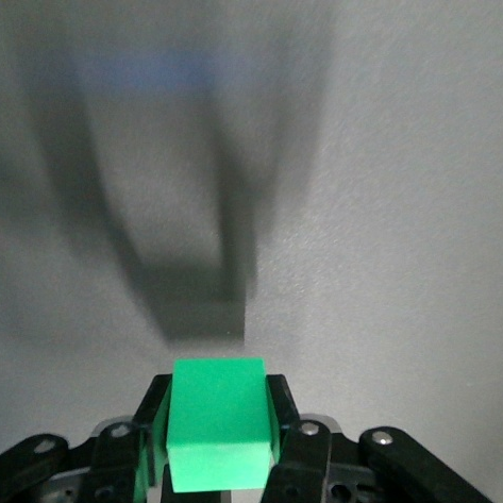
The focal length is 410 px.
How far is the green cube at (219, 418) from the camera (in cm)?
14.1
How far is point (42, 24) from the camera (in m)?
0.109
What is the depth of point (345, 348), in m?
0.194
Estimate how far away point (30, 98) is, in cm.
12.0
